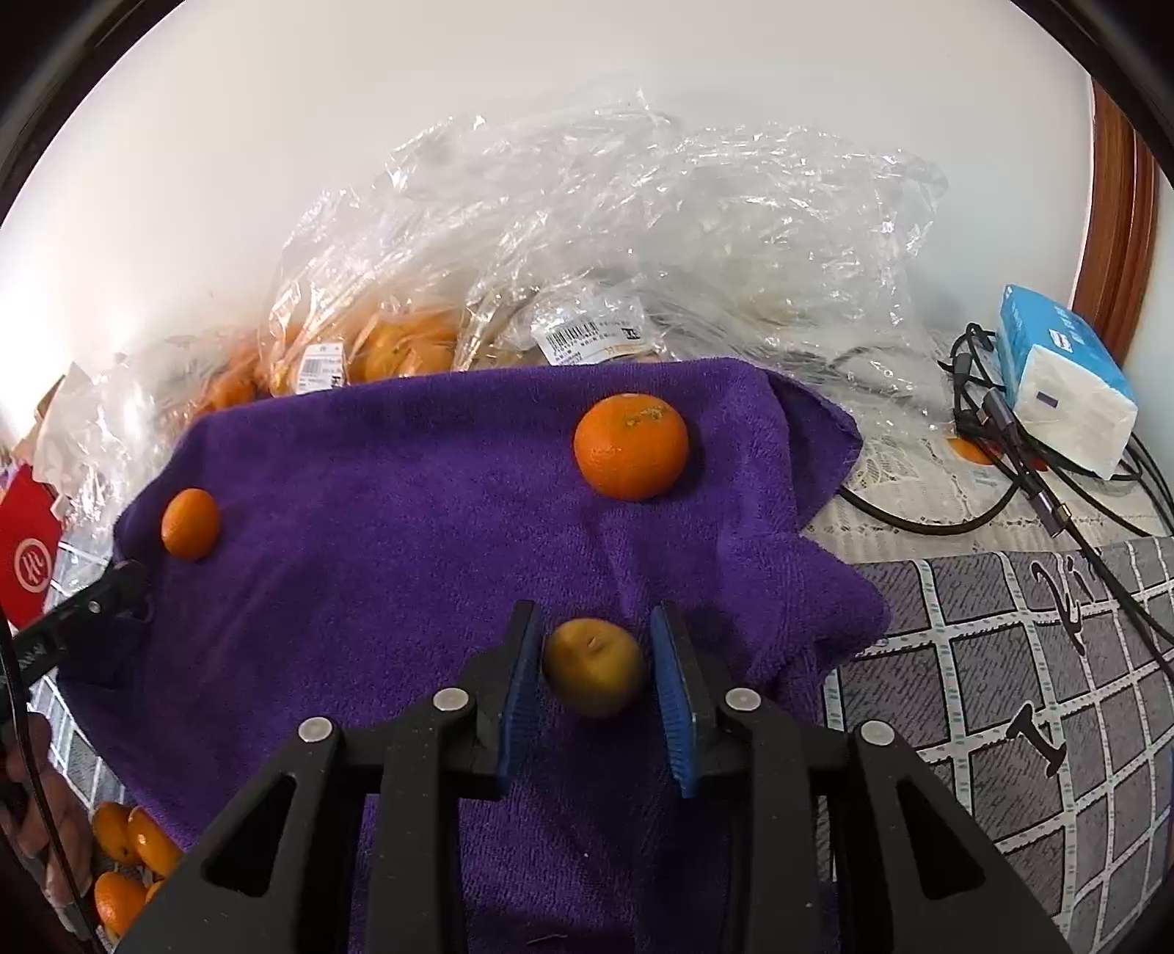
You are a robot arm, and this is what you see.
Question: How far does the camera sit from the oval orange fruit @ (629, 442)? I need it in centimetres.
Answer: 15.1

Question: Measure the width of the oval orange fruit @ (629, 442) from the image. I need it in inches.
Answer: 1.6

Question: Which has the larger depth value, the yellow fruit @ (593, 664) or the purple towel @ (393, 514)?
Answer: purple towel

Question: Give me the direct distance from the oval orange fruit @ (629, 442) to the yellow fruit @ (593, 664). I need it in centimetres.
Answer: 7.9

